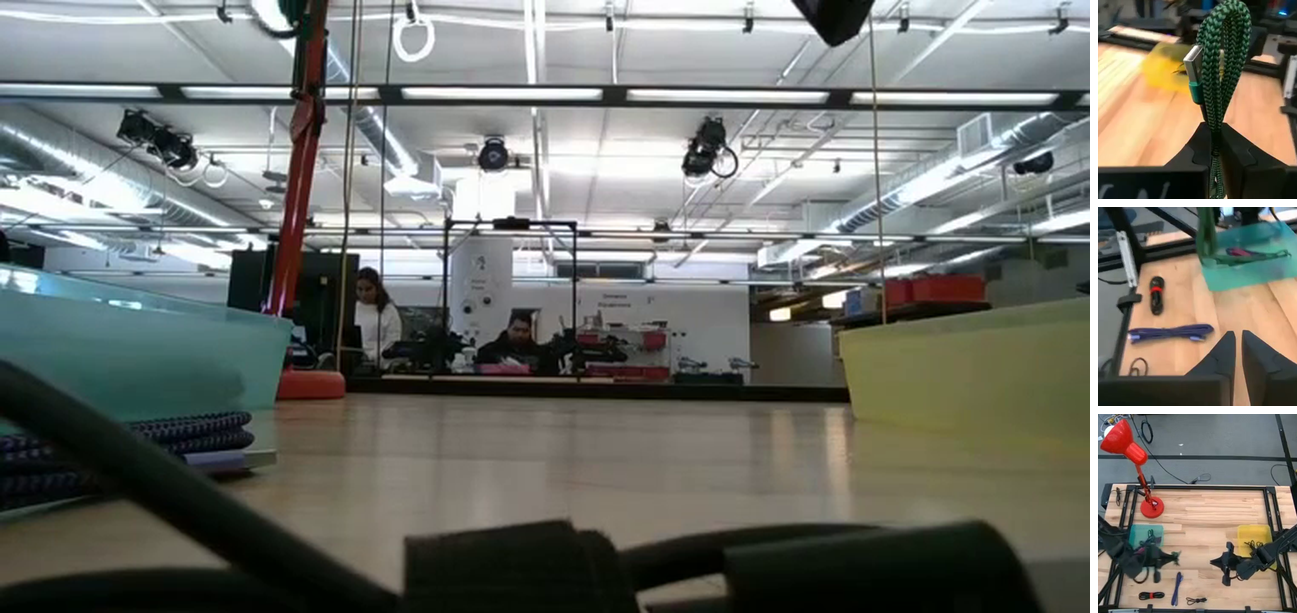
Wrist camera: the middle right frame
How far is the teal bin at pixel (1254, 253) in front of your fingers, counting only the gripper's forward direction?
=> approx. 42.1 cm
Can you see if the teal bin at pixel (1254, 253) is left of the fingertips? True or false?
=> false
